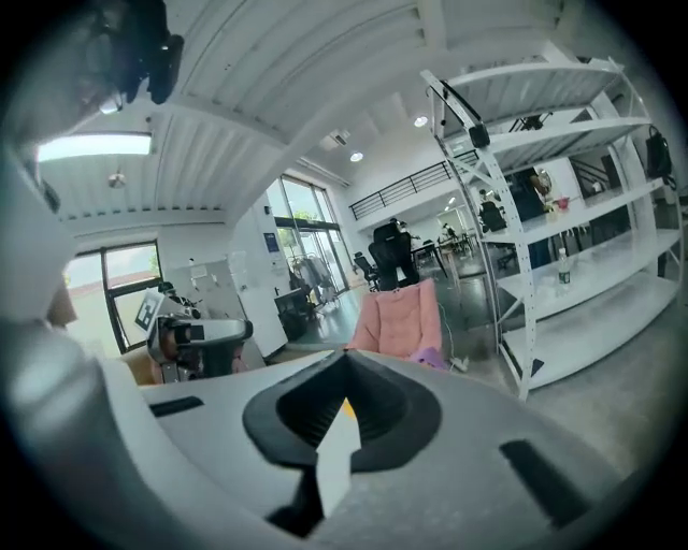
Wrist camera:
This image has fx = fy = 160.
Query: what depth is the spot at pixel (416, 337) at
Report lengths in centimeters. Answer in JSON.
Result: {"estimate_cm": 102.6}
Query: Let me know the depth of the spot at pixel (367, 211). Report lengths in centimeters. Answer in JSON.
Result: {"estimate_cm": 673.0}
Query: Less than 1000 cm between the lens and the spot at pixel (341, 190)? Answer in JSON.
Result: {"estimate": true}
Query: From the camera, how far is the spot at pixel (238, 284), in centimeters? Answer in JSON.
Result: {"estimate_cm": 219.0}
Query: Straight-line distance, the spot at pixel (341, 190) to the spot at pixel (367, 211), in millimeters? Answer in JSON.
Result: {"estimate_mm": 1522}
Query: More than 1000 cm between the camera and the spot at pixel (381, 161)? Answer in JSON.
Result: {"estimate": false}
